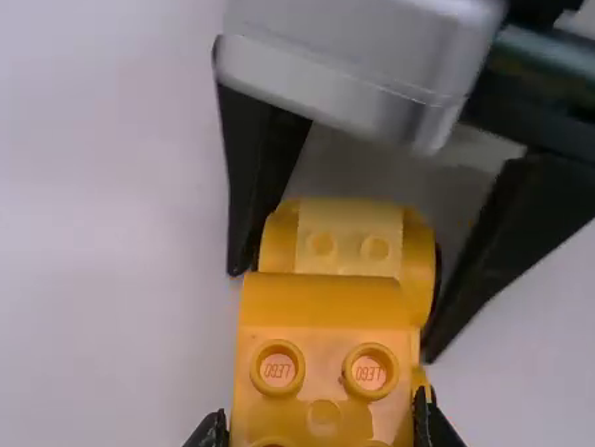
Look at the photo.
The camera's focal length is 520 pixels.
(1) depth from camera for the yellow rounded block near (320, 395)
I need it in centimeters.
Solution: Maybe 8.9 centimeters.
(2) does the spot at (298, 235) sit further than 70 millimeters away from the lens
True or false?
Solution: true
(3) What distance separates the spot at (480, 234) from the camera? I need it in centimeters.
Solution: Somewhere near 15.8 centimeters.
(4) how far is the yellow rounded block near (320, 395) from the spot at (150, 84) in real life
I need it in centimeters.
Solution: Somewhere around 17.7 centimeters.
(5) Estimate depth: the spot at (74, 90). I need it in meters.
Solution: 0.226 meters or so.
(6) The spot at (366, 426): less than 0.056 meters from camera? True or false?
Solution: false
